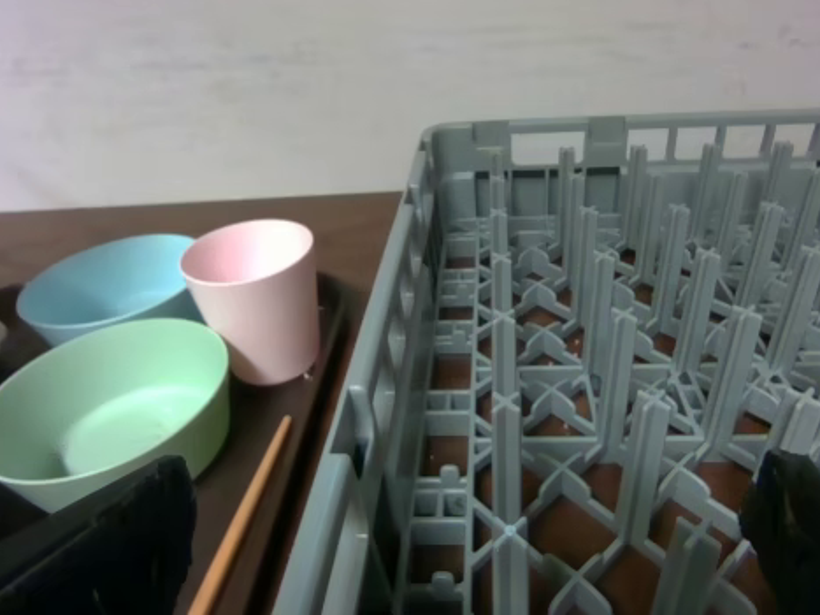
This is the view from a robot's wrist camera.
Along the camera's viewing axis, the light blue bowl seen at (118, 283) is 427mm out.
Along the camera's viewing axis, the chopstick seen at (234, 535) is 261mm out.
Along the camera's viewing axis, the mint green bowl seen at (118, 403) is 336mm out.
Along the camera's viewing axis, the pink cup seen at (250, 260) is 361mm out.
At full length, the pink cup seen at (250, 260) measures close to 100mm.
For the pink cup seen at (250, 260), the width is 64mm.
